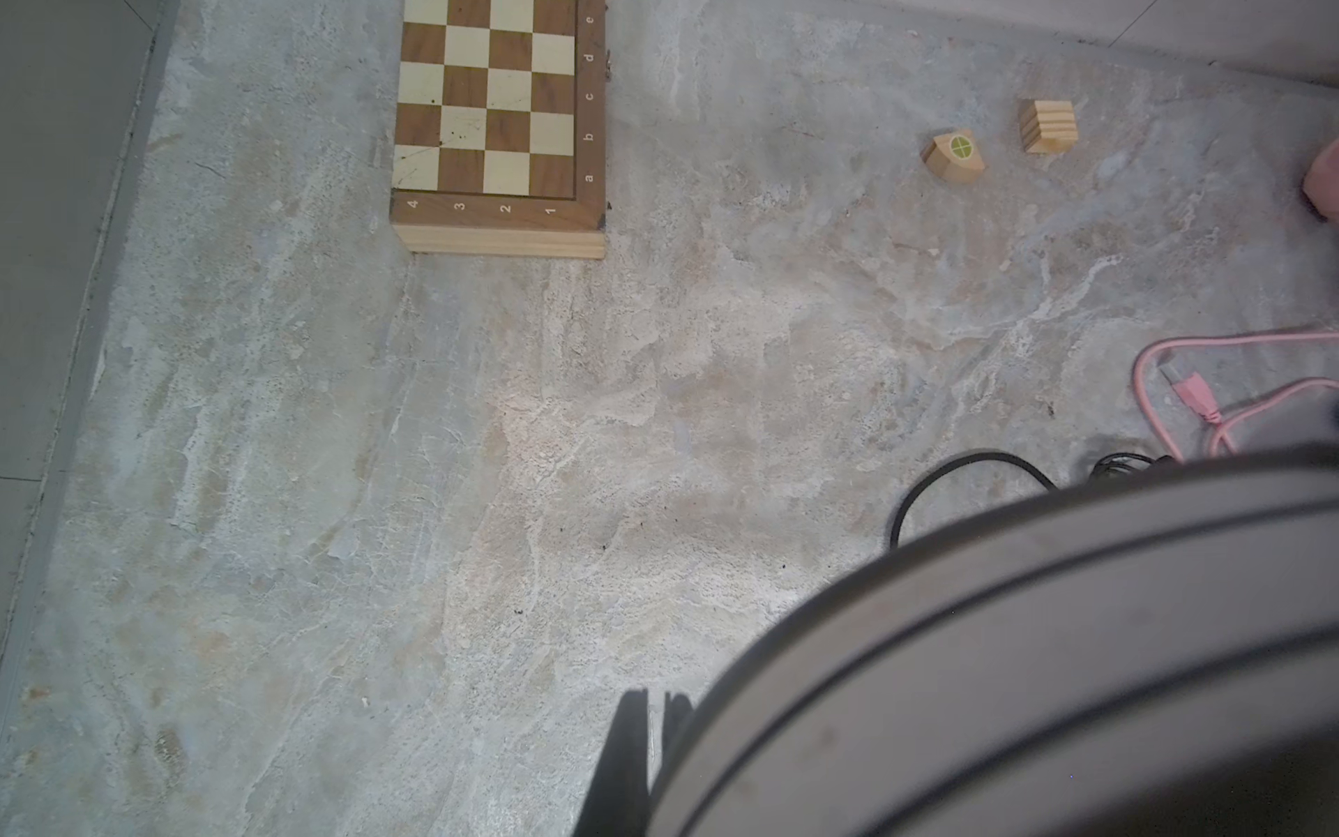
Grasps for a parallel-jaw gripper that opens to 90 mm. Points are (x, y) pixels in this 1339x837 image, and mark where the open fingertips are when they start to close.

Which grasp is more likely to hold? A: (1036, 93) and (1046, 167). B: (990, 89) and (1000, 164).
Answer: A

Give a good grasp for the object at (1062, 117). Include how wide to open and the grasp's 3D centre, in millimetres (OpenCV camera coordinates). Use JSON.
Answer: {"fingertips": [[1008, 99], [1077, 165]], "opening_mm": 68, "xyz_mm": [295, -218, 349]}

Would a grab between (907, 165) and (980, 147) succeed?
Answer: Yes

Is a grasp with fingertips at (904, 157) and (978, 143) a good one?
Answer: Yes

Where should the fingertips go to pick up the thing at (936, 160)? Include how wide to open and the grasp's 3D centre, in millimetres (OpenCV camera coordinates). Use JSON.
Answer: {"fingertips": [[897, 161], [997, 172]], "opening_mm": 77, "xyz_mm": [216, -187, 336]}

